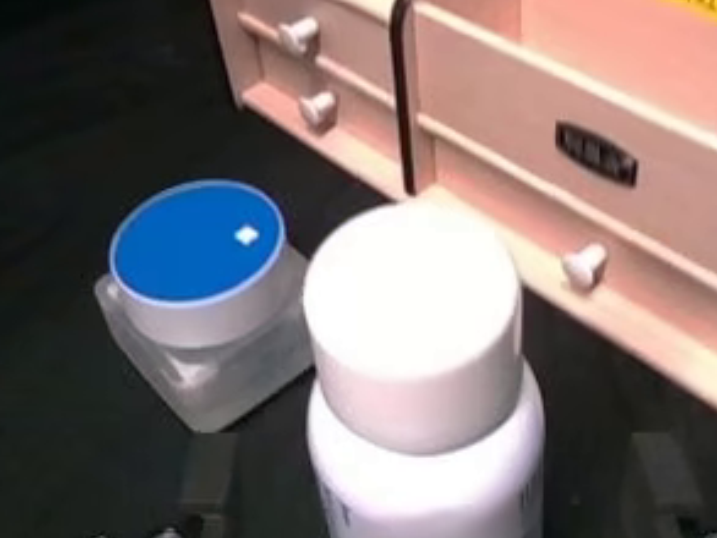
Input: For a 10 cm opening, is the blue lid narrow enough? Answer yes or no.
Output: Yes.
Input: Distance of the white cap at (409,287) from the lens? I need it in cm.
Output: The camera is 15.6 cm from the white cap at (409,287).
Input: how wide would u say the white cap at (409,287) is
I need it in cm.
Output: 3.3 cm or so.
